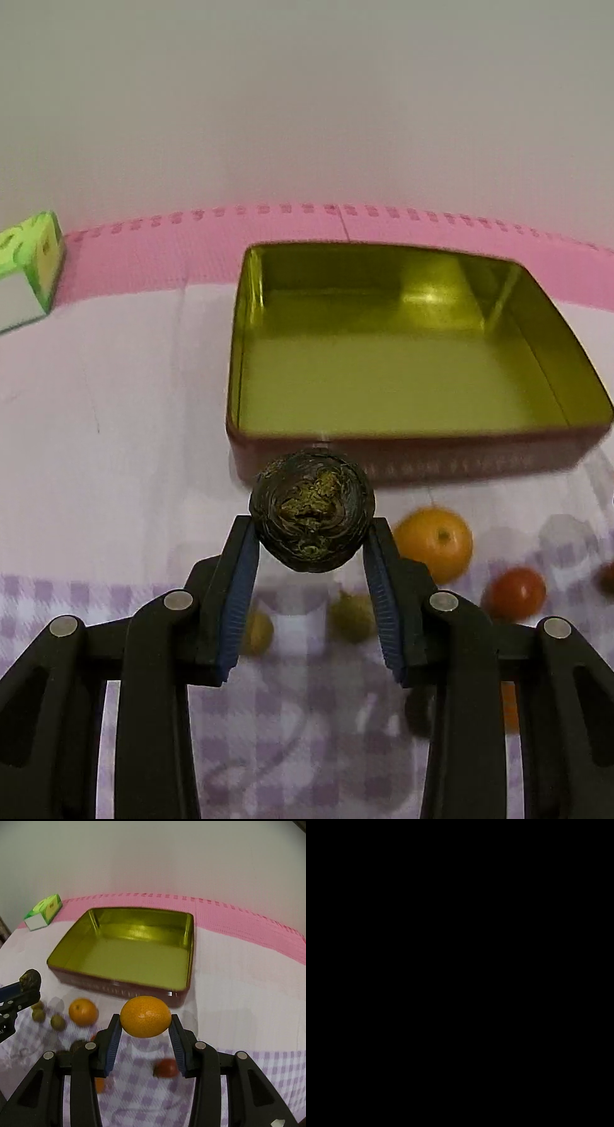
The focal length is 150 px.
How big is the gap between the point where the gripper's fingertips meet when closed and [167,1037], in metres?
0.073

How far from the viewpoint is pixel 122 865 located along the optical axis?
348 millimetres

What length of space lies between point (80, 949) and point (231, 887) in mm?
444

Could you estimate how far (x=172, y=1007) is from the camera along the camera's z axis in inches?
7.91

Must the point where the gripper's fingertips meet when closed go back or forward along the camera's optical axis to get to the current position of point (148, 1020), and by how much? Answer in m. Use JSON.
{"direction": "back", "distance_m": 0.028}

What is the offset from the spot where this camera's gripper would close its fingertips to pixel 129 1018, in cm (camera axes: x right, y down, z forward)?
(-1.1, -1.0, -2.6)

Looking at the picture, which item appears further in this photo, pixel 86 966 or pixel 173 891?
pixel 173 891

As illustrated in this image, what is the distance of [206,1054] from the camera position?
6.7 cm

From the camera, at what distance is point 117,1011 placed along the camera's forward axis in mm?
204

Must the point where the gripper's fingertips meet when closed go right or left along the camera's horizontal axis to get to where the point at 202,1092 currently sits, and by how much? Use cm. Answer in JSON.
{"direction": "right", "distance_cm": 2.8}

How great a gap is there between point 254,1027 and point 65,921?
0.526 metres

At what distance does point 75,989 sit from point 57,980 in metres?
0.056

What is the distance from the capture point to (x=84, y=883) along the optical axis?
40.3cm

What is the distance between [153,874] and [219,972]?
13.24 inches

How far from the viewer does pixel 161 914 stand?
10.93 inches

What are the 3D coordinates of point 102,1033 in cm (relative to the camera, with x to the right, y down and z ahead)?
(-3.3, 4.0, 8.7)

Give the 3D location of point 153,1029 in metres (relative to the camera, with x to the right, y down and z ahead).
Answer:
(0.000, 0.040, 0.100)

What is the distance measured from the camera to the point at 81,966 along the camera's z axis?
25.5 centimetres

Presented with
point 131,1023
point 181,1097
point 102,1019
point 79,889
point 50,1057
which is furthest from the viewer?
point 79,889

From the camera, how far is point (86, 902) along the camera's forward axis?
41.2cm

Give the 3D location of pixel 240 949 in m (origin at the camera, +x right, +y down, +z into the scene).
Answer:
(0.191, -0.056, 0.272)

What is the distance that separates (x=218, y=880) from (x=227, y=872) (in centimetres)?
3.9

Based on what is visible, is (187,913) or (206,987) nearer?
(206,987)

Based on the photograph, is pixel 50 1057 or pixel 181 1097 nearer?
pixel 50 1057

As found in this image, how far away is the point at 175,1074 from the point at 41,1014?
0.226m

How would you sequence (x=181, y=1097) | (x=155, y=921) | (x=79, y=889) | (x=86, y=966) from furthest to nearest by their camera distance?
(x=79, y=889), (x=155, y=921), (x=86, y=966), (x=181, y=1097)

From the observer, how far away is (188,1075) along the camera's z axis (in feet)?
0.206
